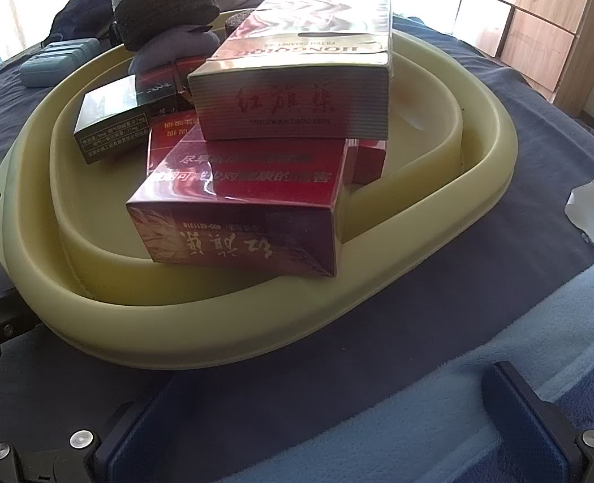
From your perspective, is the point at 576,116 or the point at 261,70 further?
the point at 576,116

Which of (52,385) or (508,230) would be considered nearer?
(52,385)

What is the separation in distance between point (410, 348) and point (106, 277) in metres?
0.134

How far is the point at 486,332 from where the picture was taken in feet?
0.496

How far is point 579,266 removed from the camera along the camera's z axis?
0.568 ft

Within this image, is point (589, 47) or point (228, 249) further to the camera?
point (589, 47)

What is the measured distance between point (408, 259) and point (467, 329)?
0.066 metres

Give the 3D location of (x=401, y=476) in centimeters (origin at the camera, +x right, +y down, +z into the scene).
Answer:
(3.7, 8.8, 10.7)

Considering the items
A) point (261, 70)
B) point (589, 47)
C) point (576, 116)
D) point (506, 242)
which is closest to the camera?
point (261, 70)

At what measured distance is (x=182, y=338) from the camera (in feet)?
0.329

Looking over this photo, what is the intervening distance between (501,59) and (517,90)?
5.813ft

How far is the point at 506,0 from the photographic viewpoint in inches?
53.67

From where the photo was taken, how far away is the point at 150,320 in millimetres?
102

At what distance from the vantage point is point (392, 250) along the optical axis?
11.6cm

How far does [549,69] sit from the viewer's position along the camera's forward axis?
4.339 ft

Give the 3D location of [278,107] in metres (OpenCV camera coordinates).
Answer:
(-0.006, -0.040, 0.101)

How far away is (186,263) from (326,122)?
0.064 meters

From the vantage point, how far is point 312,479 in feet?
0.362

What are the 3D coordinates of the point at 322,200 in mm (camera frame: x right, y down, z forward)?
(6, -10, 91)

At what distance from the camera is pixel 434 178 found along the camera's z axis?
0.501 feet

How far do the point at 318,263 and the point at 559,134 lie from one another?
1.020ft

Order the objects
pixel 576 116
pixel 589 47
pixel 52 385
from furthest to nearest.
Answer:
pixel 576 116 > pixel 589 47 > pixel 52 385

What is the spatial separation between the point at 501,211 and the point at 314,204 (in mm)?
169
